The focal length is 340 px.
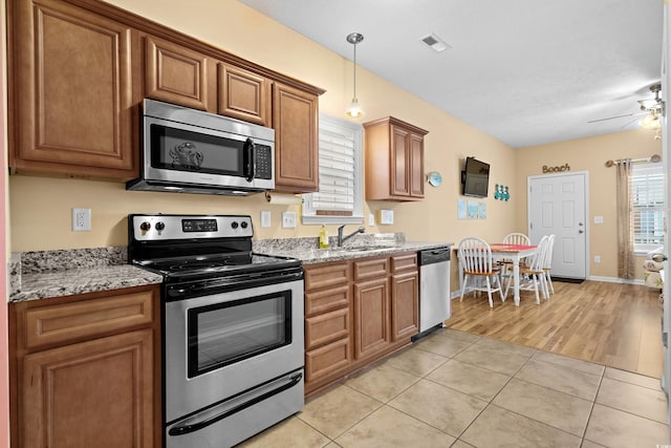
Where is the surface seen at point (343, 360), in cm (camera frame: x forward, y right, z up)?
(231, 5, -94)

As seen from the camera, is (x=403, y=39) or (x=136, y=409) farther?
(x=403, y=39)

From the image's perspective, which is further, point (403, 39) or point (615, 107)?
point (615, 107)

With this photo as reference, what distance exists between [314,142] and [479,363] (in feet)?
7.03

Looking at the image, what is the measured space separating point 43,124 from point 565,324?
14.8 feet

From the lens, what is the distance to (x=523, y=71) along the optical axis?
3.56 m

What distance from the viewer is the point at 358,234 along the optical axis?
10.8ft

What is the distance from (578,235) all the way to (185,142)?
6.93 metres

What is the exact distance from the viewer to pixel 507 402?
207 cm

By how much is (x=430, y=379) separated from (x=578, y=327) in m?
2.10

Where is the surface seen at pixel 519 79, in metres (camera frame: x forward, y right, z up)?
(3.74, 2.05, 1.61)

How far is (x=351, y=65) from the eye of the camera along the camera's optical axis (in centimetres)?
330

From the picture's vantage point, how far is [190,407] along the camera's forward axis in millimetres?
1518

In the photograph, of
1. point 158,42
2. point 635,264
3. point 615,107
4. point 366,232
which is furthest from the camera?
point 635,264

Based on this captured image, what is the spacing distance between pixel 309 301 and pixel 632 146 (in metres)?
6.52

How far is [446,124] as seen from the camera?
188 inches

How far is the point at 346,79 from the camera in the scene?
3.25m

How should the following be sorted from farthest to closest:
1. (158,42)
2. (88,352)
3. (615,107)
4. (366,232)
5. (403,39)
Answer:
1. (615,107)
2. (366,232)
3. (403,39)
4. (158,42)
5. (88,352)

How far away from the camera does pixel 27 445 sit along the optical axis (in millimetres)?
1171

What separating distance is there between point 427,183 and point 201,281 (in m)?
3.44

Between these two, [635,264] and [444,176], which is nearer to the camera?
[444,176]

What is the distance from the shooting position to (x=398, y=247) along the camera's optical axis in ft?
9.74

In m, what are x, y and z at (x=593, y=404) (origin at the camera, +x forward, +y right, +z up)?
(2.04, 1.57, -1.10)
